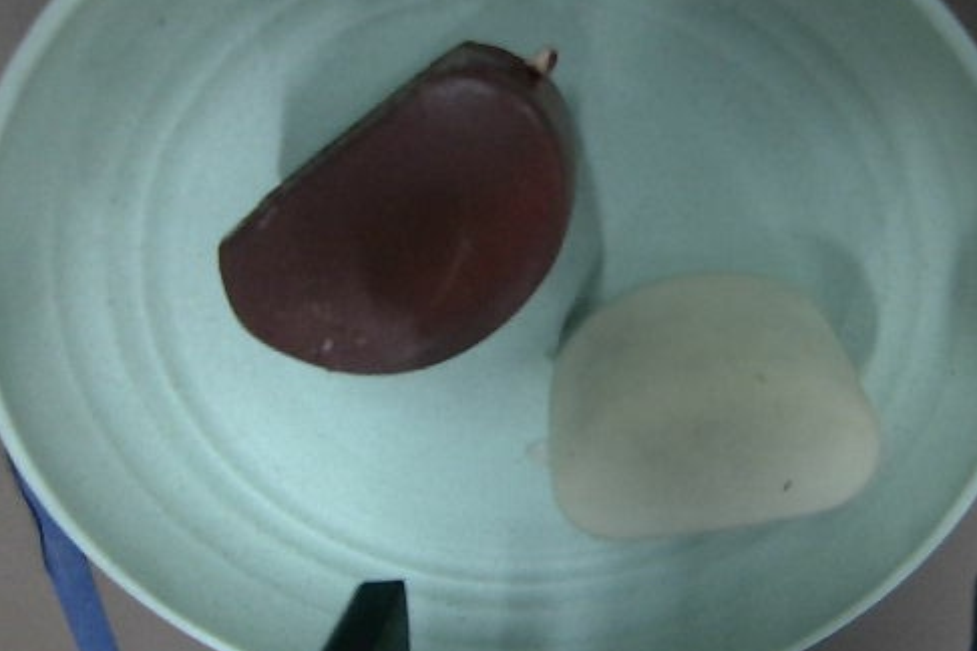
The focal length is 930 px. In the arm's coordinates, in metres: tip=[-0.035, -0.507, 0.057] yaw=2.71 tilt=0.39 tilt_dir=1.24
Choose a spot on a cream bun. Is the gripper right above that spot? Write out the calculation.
Cream bun: at (708, 408)
Spot straight below the gripper: (674, 530)
Error right in the image: about 0.006 m
Error up in the image: about 0.028 m
Image right, in the arm's axes = (cos(yaw), sin(yaw)) = (cos(2.71), sin(2.71)) = (-0.908, 0.418)
Image up, in the arm's axes = (-sin(yaw), cos(yaw)) = (-0.418, -0.908)
Move = error right * image right + error up * image up = 0.006 * (-0.908, 0.418) + 0.028 * (-0.418, -0.908) = (-0.017, -0.023) m
New position = tip + move = (-0.035, -0.507) + (-0.017, -0.023) = (-0.052, -0.530) m
Length of the move = sqrt((-0.017)^2 + (-0.023)^2) = 0.029 m
Lined up (within 0.02 m)? 0.029 >= 0.02, so no
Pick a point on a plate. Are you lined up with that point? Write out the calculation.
Plate: at (768, 41)
Spot straight below the gripper: (674, 530)
Error right in the image: about 0.019 m
Error up in the image: about 0.083 m
Image right, in the arm's axes = (cos(yaw), sin(yaw)) = (cos(2.71), sin(2.71)) = (-0.908, 0.418)
Image up, in the arm's axes = (-sin(yaw), cos(yaw)) = (-0.418, -0.908)
Move = error right * image right + error up * image up = 0.019 * (-0.908, 0.418) + 0.083 * (-0.418, -0.908) = (-0.052, -0.067) m
New position = tip + move = (-0.035, -0.507) + (-0.052, -0.067) = (-0.087, -0.574) m
Length of the move = sqrt((-0.052)^2 + (-0.067)^2) = 0.085 m
Lined up (within 0.02 m)? 0.085 >= 0.02, so no
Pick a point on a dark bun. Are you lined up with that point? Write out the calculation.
Dark bun: at (407, 246)
Spot straight below the gripper: (674, 530)
Error right in the image: about -0.043 m
Error up in the image: about 0.062 m
Image right, in the arm's axes = (cos(yaw), sin(yaw)) = (cos(2.71), sin(2.71)) = (-0.908, 0.418)
Image up, in the arm's axes = (-sin(yaw), cos(yaw)) = (-0.418, -0.908)
Move = error right * image right + error up * image up = -0.043 * (-0.908, 0.418) + 0.062 * (-0.418, -0.908) = (0.013, -0.074) m
New position = tip + move = (-0.035, -0.507) + (0.013, -0.074) = (-0.022, -0.581) m
Length of the move = sqrt(0.013^2 + (-0.074)^2) = 0.075 m
Lined up (within 0.02 m)? 0.075 >= 0.02, so no
